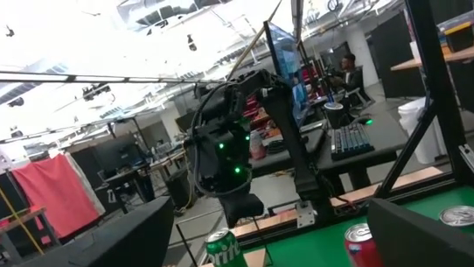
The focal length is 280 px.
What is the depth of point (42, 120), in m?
4.782
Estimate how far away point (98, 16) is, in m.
3.762
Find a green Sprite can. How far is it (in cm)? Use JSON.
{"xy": [222, 245], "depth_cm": 58.4}
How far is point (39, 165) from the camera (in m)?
4.848
